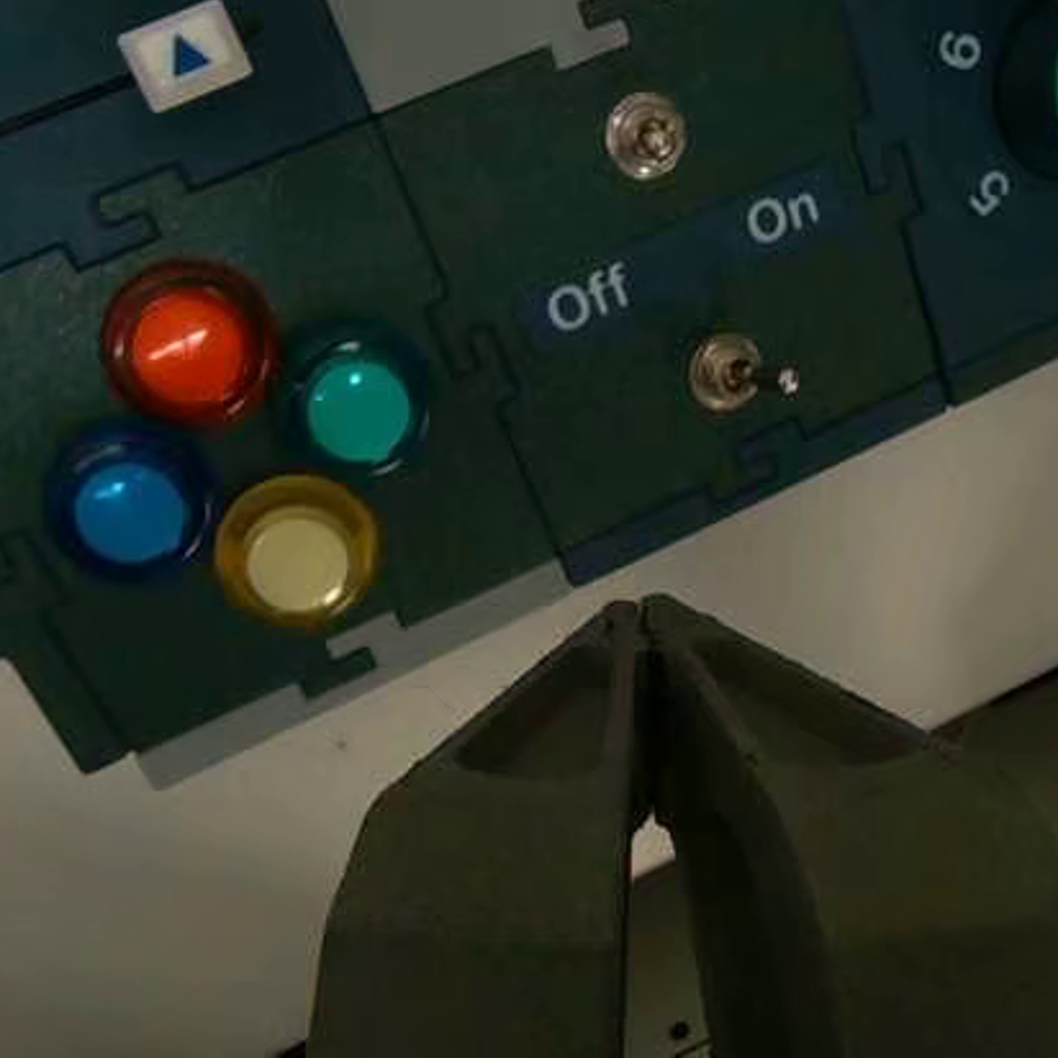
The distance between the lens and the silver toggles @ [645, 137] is 22.9 centimeters.
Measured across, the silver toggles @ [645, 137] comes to 1.7 centimeters.
